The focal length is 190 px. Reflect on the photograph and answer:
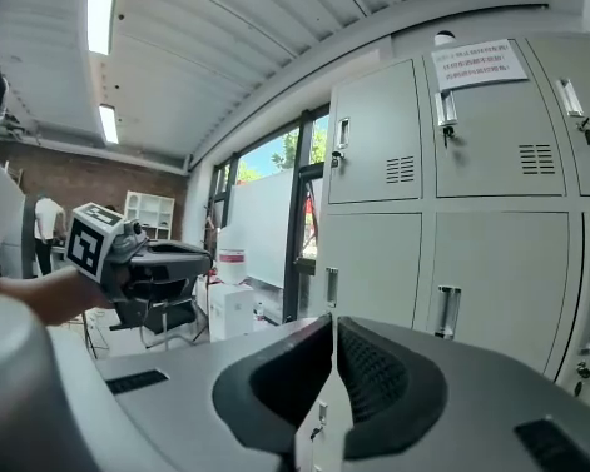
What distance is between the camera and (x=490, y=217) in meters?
0.236

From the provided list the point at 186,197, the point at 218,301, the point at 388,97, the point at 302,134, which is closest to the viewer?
the point at 388,97

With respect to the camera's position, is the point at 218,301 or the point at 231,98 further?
the point at 231,98

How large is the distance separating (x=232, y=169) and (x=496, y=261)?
11.281ft

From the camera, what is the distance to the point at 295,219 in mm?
1784

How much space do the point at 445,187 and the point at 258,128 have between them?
8.042 ft

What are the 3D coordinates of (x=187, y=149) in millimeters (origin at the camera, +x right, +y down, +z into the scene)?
(-2426, -1824, 3782)

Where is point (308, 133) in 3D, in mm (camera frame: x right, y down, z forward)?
(112, -1047, 1774)

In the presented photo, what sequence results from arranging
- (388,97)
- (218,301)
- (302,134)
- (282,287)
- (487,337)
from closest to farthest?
(487,337), (388,97), (218,301), (302,134), (282,287)

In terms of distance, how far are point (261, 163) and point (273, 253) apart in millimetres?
1295

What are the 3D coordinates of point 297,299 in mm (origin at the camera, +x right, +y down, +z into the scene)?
(14, 636, 1863)

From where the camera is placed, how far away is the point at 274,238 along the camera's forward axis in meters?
2.104

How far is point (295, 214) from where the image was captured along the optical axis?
70.09 inches

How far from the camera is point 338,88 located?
0.542 m

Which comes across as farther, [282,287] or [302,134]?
[282,287]

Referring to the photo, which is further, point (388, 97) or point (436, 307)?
point (388, 97)

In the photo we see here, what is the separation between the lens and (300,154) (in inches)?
69.12

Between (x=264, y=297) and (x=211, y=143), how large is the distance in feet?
8.853

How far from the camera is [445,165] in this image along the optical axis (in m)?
0.302

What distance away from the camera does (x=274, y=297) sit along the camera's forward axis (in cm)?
215.4

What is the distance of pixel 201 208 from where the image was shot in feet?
12.517

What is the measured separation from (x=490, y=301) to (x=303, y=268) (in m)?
1.537

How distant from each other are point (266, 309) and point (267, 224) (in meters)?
1.019
